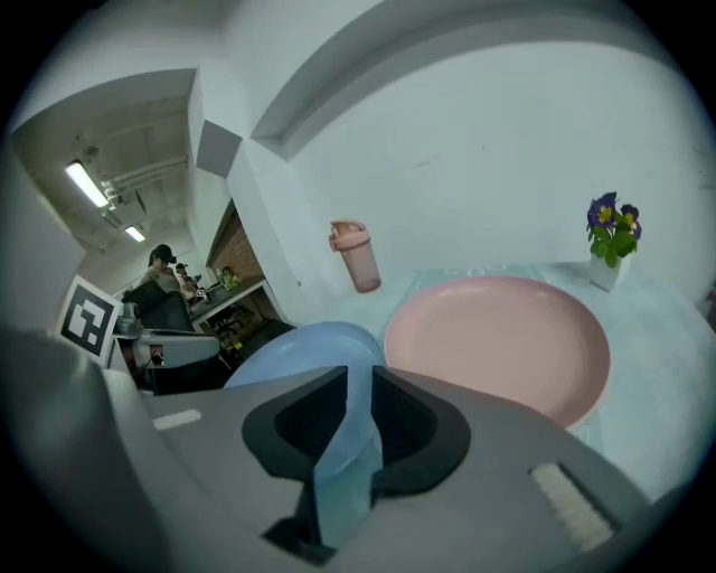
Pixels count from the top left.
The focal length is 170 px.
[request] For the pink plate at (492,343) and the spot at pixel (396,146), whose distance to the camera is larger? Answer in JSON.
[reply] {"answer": "spot at pixel (396,146)"}
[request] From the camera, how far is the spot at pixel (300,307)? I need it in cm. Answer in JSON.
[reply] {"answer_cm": 84.2}
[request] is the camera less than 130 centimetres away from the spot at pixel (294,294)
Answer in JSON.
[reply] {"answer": true}
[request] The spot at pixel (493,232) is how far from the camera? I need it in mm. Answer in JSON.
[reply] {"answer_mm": 384}
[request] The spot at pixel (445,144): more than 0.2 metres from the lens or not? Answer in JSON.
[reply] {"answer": true}
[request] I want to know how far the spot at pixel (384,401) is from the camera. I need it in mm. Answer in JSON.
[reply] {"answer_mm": 83}
